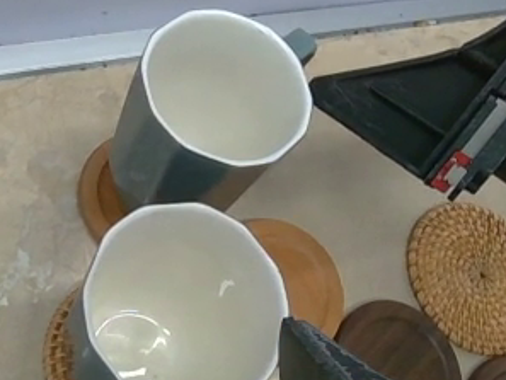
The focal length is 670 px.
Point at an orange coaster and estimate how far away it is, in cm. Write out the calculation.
Location: (310, 273)
Edges: (277, 220), (334, 330)
Size in the image = sqrt((334 - 277)^2 + (330 - 220)^2) = 124 px
Actual size ≈ 7.6 cm
Distance = focal length * actual size / size in the image = 670 * 7.6 / 124 = 41.1 cm
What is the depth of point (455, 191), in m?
0.313
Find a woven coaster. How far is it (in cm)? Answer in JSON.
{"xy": [476, 282], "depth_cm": 44.5}
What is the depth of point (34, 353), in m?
0.351
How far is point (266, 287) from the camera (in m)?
0.272
